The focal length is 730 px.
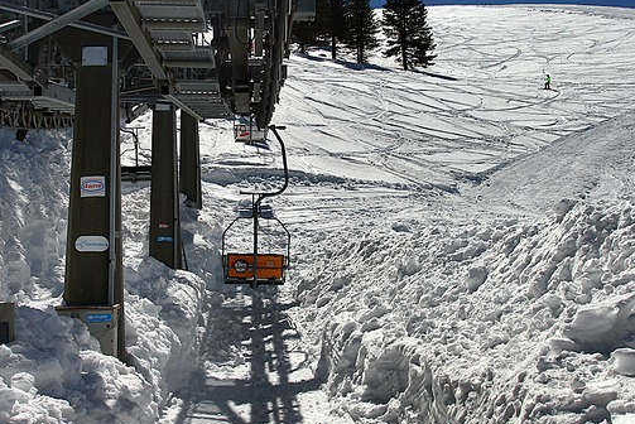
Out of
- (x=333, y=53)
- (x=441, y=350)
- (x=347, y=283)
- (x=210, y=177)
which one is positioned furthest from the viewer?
(x=333, y=53)

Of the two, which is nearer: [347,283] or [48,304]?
[48,304]

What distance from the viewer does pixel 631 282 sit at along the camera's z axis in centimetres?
620

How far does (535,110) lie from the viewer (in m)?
42.4

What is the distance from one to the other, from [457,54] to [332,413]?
6875 centimetres

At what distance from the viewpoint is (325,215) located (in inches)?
947

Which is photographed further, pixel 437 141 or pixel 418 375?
pixel 437 141

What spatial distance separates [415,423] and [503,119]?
34.9m

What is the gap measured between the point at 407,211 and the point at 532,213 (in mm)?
3989

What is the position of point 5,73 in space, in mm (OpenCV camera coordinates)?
(-4141, -1836, 9537)

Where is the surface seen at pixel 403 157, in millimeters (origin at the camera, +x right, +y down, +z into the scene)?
(3841, -2467, 32639)

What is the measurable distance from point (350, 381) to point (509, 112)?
35294 millimetres

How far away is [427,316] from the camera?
863 centimetres

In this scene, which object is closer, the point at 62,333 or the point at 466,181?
the point at 62,333

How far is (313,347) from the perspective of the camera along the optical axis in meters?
11.4

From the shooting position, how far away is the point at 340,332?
10.2 meters

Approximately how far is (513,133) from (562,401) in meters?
33.3

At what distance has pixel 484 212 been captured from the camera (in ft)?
78.2

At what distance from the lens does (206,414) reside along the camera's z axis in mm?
8759

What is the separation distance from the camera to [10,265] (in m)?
13.3

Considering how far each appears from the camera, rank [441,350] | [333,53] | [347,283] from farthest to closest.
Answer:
[333,53]
[347,283]
[441,350]

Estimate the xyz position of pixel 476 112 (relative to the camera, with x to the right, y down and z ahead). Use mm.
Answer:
(9158, -5718, 41975)

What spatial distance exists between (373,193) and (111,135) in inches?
738
